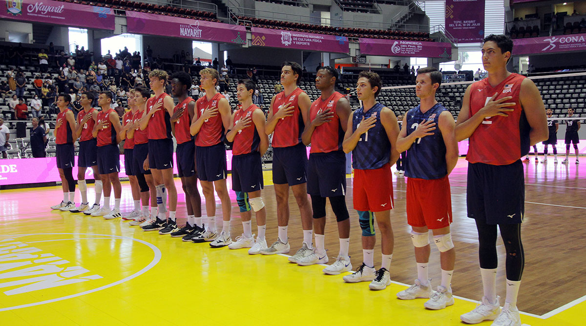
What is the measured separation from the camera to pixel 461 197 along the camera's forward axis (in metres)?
9.62

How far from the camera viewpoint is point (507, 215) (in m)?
3.20

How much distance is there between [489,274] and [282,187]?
2.51 metres

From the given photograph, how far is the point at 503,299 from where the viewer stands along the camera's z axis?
376 centimetres

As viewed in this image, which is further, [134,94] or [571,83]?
[571,83]

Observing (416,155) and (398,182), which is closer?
(416,155)

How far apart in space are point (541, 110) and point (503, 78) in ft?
1.14

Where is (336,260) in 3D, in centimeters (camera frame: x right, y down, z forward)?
(43, 96, 472)

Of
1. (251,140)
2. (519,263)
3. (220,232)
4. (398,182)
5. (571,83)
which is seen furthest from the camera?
(571,83)

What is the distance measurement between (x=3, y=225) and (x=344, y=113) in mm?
5989

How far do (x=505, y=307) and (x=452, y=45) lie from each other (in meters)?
31.8

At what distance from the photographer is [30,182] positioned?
12.8m

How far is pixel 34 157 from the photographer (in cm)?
1321

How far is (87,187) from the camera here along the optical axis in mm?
13125

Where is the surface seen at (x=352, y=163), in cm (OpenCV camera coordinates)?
(55, 0, 441)

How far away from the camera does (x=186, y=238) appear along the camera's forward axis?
6180mm

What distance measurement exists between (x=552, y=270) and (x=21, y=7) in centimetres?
1971

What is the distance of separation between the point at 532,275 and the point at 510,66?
107 ft

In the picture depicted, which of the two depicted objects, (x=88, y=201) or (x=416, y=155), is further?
(x=88, y=201)

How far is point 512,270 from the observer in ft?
10.6

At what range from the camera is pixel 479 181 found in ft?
10.9

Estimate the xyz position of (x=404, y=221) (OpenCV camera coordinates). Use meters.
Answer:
(1.68, 0.88, 7.24)

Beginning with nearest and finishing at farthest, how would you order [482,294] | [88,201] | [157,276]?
[482,294], [157,276], [88,201]
